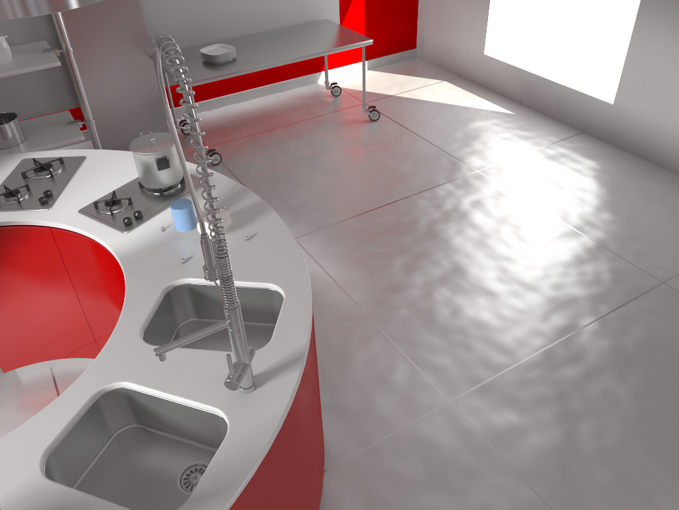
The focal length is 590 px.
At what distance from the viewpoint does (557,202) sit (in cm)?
390

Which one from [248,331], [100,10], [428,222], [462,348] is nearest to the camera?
[248,331]

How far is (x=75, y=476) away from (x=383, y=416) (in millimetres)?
1350

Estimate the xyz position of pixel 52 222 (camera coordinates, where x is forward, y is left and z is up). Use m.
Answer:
(2.30, 1.12, 0.13)

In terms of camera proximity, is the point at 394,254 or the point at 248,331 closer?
the point at 248,331

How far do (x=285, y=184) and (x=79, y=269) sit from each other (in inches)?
78.2

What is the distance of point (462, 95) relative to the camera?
5356 millimetres

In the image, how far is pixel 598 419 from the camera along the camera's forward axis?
2.54 meters

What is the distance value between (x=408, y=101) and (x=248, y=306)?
374cm

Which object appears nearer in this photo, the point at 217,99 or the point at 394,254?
the point at 394,254

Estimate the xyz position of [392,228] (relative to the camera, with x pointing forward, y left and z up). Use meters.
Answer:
(3.73, -0.33, 0.17)

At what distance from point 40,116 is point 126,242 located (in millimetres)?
3064

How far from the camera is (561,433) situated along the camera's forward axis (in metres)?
2.49

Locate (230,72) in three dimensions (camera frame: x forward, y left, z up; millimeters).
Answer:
(4111, 763, 1273)

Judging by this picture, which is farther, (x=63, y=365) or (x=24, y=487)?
(x=63, y=365)

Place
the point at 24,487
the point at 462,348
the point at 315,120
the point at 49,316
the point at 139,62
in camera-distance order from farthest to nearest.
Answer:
the point at 315,120, the point at 139,62, the point at 462,348, the point at 49,316, the point at 24,487

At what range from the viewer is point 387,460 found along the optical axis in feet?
7.91

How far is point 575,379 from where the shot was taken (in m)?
2.71

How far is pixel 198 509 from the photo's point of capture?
133 centimetres

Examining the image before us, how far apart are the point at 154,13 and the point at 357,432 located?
3.47 meters

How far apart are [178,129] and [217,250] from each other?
398cm

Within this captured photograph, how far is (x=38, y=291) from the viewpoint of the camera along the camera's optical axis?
2.54m

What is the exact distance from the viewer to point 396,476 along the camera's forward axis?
235 cm
